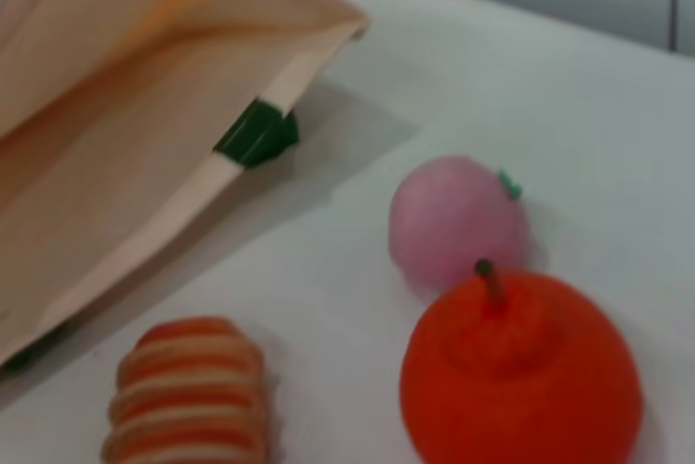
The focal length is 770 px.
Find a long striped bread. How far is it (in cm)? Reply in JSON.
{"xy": [189, 390], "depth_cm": 30.4}
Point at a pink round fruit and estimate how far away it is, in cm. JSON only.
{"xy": [456, 221], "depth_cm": 32.5}
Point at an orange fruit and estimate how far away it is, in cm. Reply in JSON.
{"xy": [519, 377], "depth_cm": 24.7}
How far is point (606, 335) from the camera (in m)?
0.274
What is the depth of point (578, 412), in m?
0.248
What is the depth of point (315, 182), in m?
0.436
